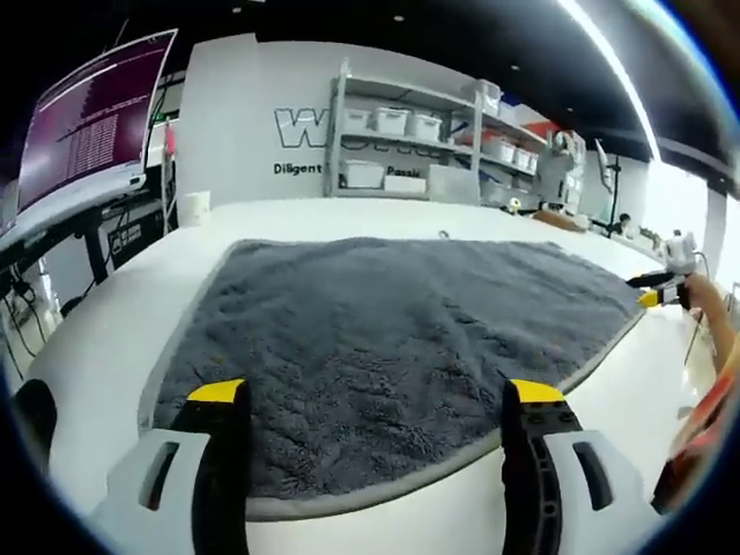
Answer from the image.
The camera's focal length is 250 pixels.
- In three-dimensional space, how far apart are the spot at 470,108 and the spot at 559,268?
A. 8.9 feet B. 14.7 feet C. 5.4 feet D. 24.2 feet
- A. 8.9 feet
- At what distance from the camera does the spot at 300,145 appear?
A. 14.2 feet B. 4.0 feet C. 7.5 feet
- C. 7.5 feet
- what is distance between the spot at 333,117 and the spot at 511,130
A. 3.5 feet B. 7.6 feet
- B. 7.6 feet
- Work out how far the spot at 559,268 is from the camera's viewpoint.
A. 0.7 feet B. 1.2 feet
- B. 1.2 feet
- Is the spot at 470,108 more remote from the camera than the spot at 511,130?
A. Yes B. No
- B. No
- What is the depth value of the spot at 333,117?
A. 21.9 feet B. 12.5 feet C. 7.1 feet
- C. 7.1 feet
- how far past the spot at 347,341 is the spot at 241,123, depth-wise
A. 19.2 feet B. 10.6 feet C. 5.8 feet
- C. 5.8 feet
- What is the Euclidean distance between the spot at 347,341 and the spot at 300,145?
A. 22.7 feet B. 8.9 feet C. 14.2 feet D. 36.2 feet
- B. 8.9 feet
